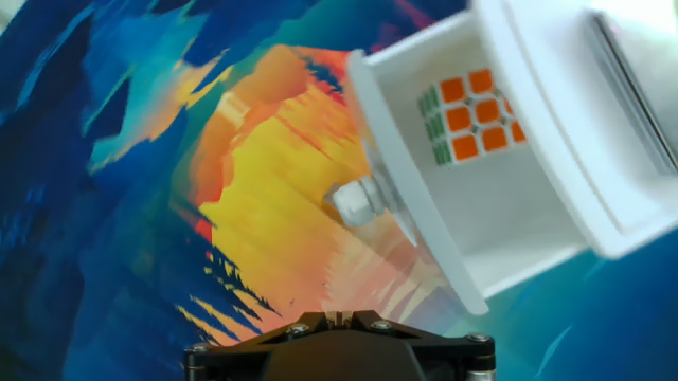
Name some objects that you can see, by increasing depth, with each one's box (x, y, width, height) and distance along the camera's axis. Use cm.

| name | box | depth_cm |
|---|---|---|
| rubik's cube | [418, 69, 109, 96] | 29.9 |
| white drawer box | [334, 0, 344, 314] | 29.9 |

